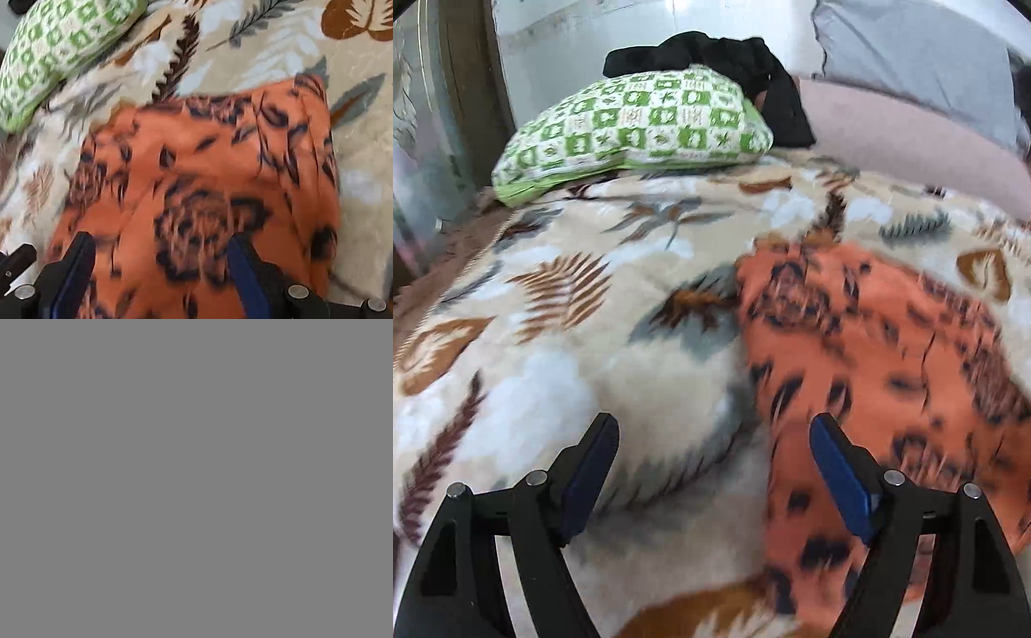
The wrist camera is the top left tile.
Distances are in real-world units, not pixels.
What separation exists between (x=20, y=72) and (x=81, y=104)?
0.648 feet

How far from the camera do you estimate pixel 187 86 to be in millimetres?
347

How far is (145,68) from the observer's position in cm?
42.3

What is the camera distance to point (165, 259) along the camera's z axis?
0.167 m

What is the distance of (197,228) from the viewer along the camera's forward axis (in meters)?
0.167

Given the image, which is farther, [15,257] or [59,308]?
[15,257]

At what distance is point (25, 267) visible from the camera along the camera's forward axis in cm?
19.7

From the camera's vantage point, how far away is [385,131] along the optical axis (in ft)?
0.586

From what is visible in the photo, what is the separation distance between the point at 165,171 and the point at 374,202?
157mm

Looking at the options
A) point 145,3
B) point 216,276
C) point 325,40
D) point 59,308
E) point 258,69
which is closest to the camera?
point 59,308

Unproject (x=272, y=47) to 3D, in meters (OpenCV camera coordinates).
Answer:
(0.088, -0.125, 0.293)

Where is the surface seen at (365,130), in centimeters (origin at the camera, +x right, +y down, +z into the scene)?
(13.2, -2.2, 19.0)

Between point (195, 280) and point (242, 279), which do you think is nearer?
point (242, 279)

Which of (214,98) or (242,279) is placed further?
(214,98)

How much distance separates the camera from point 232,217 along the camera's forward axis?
161mm

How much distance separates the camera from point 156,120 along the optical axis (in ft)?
0.834

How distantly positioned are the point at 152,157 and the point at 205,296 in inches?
5.24

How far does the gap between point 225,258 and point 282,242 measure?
32mm

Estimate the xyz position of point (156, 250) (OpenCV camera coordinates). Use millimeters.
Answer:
(-25, 59, 174)

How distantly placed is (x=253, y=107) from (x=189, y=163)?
2.48 inches

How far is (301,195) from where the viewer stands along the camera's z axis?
15.8 centimetres

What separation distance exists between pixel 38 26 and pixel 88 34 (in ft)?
0.454

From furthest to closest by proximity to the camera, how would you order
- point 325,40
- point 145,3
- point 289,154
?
point 145,3 → point 325,40 → point 289,154
